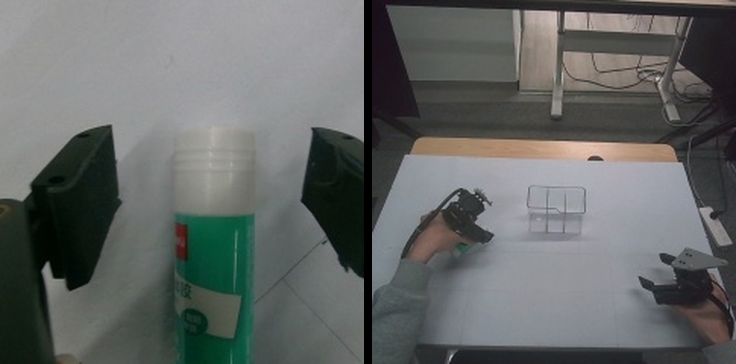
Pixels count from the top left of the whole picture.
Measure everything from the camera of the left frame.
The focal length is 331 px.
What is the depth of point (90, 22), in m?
0.12
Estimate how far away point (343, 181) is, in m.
0.08
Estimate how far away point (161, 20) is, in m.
0.12
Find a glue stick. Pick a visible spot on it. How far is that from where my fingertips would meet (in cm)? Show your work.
Where the fingertips would meet: pixel (204, 167), depth ~ 10.8 cm
Glue stick: pixel (214, 250), depth ~ 9.1 cm
Ahead = object depth - fingertip depth = 9.1 - 10.8 = -1.7 cm
Right of the fingertips ~ 0.2 cm
Down from the fingertips ~ 2.4 cm
Distance = sqrt(ahead**2 + right**2 + down**2) = sqrt((-1.7)**2 + 0.2**2 + 2.4**2) = 2.9 cm
